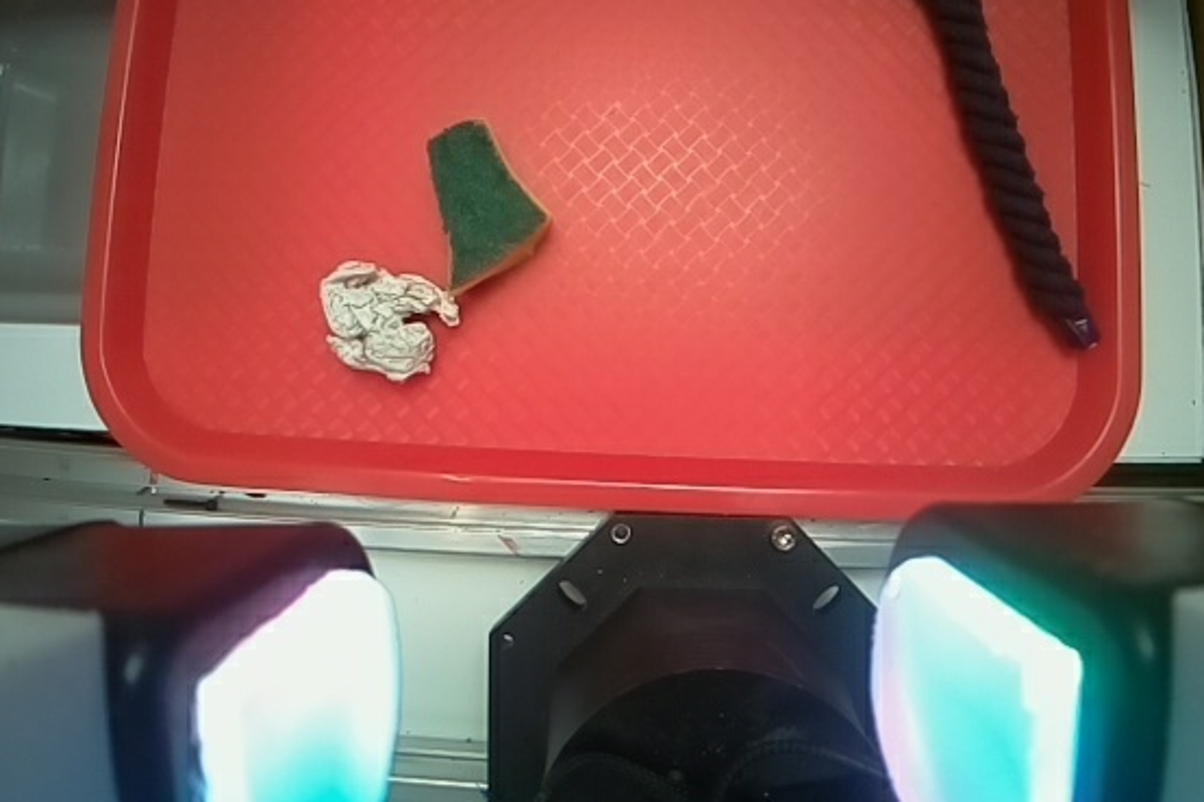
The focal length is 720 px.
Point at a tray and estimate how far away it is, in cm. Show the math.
Position in the image: (598, 433)
Edges: (103, 151), (1131, 151)
Size in pixels = 1131 - 103 = 1028 px
Actual size ~ 40.5 cm
Distance = focal length * actual size / size in pixels = 720 * 40.5 / 1028 = 28.4 cm
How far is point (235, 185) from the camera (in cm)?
28.9
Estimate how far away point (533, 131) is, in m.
0.285
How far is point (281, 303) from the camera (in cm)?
28.5
